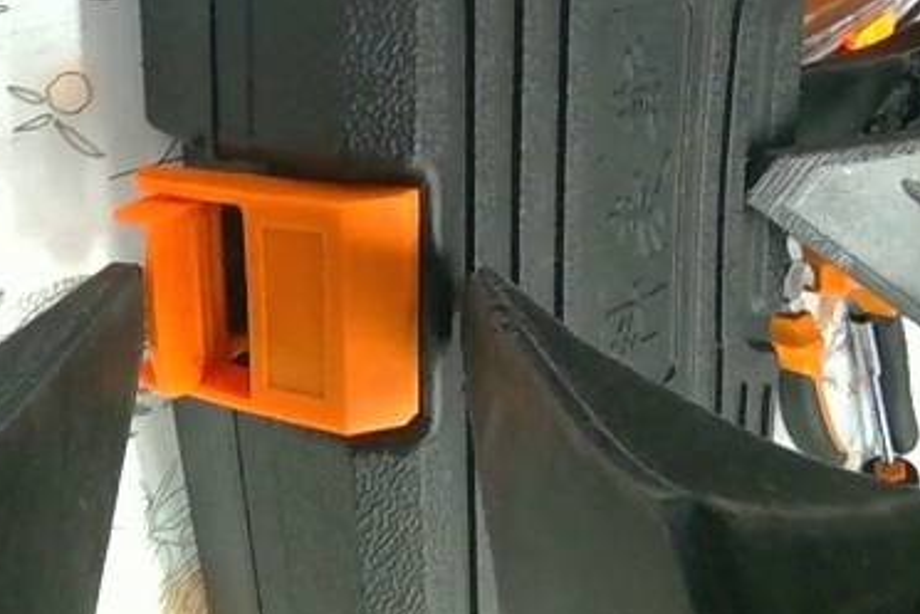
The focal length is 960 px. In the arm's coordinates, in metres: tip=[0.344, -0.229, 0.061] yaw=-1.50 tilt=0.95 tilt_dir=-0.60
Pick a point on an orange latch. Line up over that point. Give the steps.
Orange latch: at (325, 357)
Where the gripper would land: (300, 286)
Error right in the picture ≈ -0.005 m (measured parallel to the ground, though from here the point appears right of the landing spot)
Error up in the picture ≈ -0.007 m
Picture right, in the arm's axes = (cos(yaw), sin(yaw)) = (cos(-1.50), sin(-1.50)) = (0.071, -0.997)
Picture up, in the arm's axes = (-sin(yaw), cos(yaw)) = (0.997, 0.071)
Move = error right × picture right + error up × picture up = -0.005 × (0.071, -0.997) + (-0.007) × (0.997, 0.071) = (-0.007, 0.004) m
Target = tip + move = (0.344, -0.229) + (-0.007, 0.004) = (0.337, -0.225) m
Distance to move = √((-0.007)² + 0.004²) = 0.008 m
Lined up already (within 0.02 m)? 0.008 < 0.02, so yes
